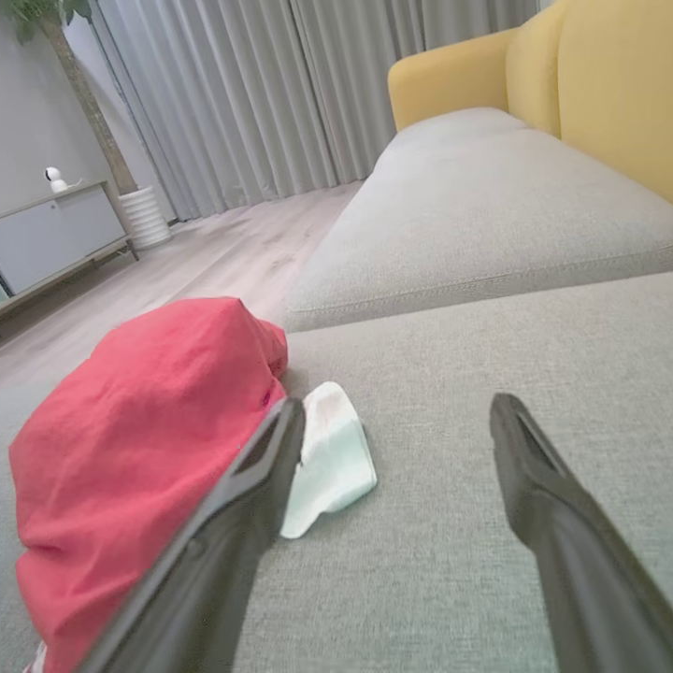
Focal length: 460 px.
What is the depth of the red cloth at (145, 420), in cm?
19.3
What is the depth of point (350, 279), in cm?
59.9
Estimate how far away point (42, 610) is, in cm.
16.4
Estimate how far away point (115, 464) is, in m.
0.205
